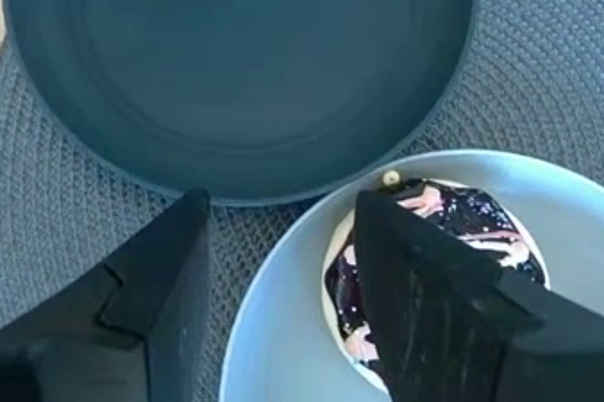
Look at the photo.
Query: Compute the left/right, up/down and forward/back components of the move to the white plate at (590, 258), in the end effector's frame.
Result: 136 mm right, 72 mm down, 105 mm forward
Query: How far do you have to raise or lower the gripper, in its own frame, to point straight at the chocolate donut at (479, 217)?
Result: 47 mm down
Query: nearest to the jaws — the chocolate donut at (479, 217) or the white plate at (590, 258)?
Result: the chocolate donut
